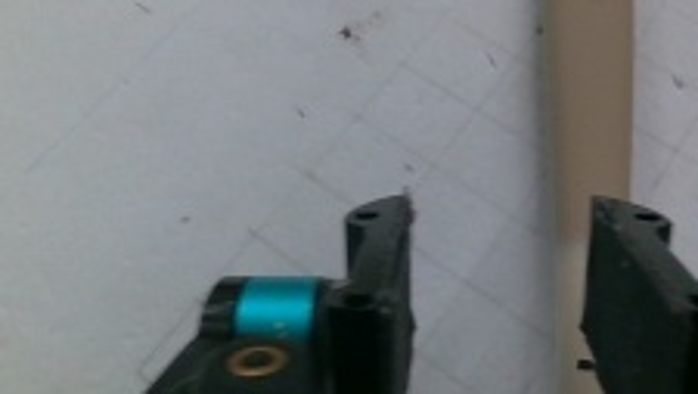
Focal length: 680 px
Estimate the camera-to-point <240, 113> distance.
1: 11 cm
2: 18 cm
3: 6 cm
2
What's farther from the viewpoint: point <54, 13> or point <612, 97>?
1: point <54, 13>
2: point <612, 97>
1
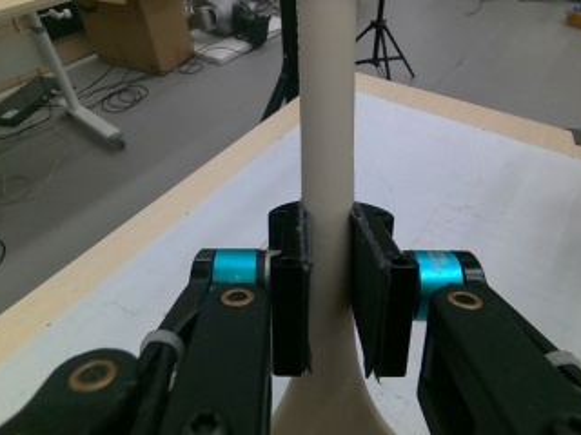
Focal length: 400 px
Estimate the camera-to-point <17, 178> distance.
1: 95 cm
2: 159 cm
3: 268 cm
2
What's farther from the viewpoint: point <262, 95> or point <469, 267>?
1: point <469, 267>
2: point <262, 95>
2
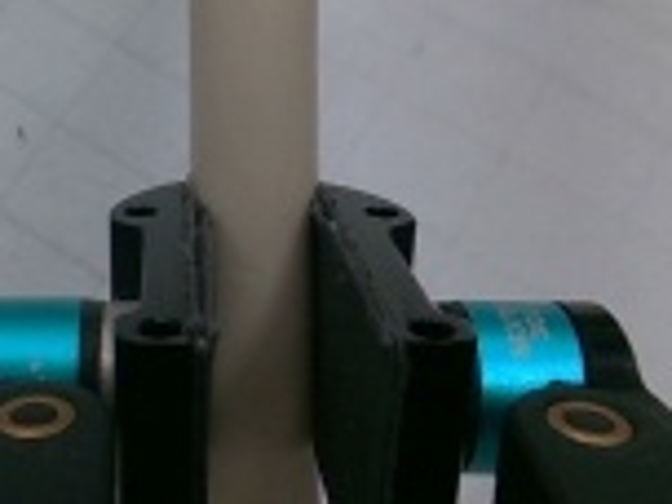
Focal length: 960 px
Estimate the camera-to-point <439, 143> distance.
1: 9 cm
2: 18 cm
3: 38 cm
2
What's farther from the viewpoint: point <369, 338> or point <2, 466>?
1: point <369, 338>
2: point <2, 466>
1
